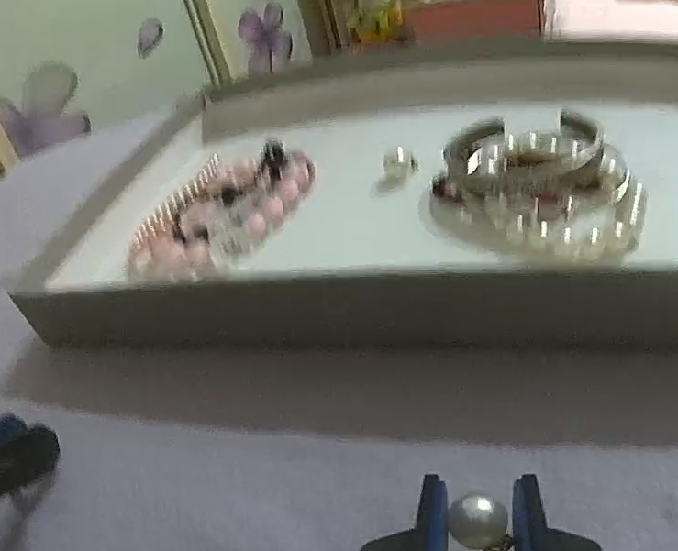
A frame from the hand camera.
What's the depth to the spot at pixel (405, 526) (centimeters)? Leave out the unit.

13.2

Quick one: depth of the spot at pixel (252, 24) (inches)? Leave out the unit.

66.8

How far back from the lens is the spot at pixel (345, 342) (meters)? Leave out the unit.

0.184

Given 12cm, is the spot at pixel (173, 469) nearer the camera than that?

No.

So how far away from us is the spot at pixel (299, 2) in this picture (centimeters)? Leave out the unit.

197.2

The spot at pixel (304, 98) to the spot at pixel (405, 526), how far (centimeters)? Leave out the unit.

28.2

